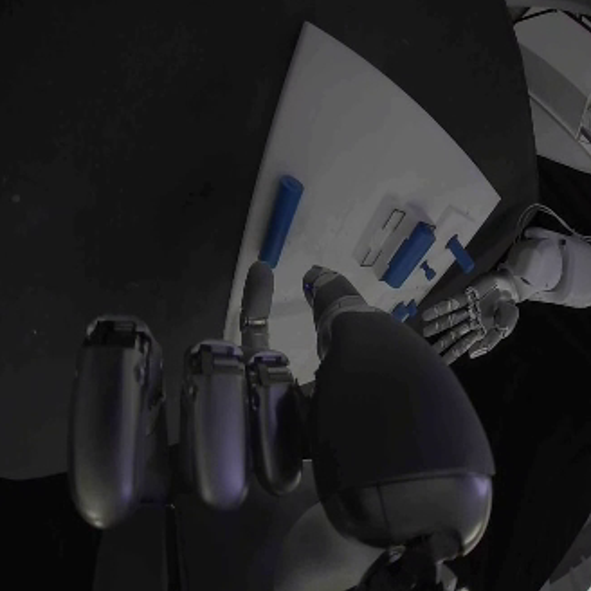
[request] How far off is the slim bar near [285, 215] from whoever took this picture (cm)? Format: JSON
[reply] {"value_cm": 13.4}
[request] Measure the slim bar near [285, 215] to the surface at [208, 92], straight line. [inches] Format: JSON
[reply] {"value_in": 2.6}
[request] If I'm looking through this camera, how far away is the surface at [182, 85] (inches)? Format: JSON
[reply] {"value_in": 3.3}
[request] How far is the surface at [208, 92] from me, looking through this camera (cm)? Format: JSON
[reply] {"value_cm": 9.0}
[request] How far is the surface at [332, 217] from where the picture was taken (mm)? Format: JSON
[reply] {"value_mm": 170}
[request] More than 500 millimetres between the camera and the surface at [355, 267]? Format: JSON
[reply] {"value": false}
